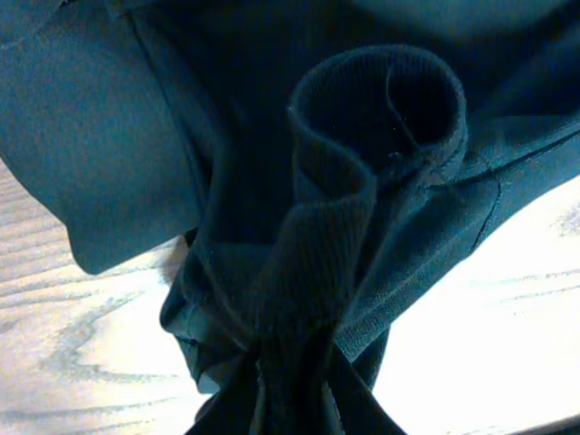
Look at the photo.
**Looking at this photo, what's the depth of the cloth seen at (388, 145)? Tell me briefly.**
Close to 178 millimetres.

**Tell me if point (497, 183) is farther away than point (463, 390). Reply YES or NO.**
NO.

**Between point (434, 139) and point (235, 384), which is nearer the lens? Tell me briefly.**
point (235, 384)

**the depth at point (262, 110)? Tell me briefly.**
The depth is 185 millimetres.

**Tell me the distance from the viewpoint to point (235, 395). Tell me briefly.**
The depth is 66 millimetres.

**Measure point (235, 395) to point (47, 134), straight line. Tell me briefly.**
About 168 millimetres.

**For the log: distance between the cloth seen at (388, 145) and point (235, 384)? Tell me briefly.**
approx 136 millimetres

